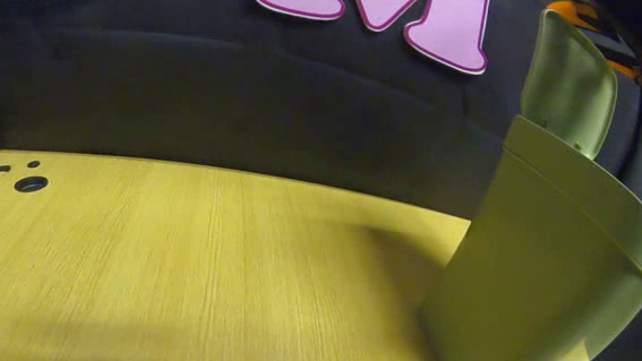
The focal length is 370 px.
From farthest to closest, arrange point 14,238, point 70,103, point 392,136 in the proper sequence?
point 392,136
point 70,103
point 14,238

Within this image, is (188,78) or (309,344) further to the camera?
(188,78)

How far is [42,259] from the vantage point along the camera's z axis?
0.290m

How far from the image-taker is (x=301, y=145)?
58.5cm

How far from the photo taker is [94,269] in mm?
306

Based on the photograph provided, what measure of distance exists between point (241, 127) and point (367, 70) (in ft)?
0.713

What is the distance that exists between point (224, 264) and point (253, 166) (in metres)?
0.252

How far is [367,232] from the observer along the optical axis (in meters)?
0.569

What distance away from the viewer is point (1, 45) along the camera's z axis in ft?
1.134

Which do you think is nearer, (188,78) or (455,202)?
(188,78)

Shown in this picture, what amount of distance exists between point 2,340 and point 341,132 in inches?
21.25

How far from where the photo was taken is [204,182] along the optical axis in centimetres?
55.8

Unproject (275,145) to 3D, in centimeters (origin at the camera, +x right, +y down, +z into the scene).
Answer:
(-6.8, -6.2, 57.7)

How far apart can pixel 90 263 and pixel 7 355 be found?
152mm

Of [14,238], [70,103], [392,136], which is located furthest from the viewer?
[392,136]

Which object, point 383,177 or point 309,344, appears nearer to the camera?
point 309,344

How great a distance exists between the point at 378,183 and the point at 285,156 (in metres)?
0.175

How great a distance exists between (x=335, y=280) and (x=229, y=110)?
30.5 centimetres

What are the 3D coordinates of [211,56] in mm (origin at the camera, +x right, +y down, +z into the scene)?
(-128, -200, 465)

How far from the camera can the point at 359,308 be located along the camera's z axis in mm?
394

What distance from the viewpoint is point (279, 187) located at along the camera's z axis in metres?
0.622

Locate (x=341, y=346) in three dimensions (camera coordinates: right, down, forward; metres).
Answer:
(0.031, 0.180, 0.329)

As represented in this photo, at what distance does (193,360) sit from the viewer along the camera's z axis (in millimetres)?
252
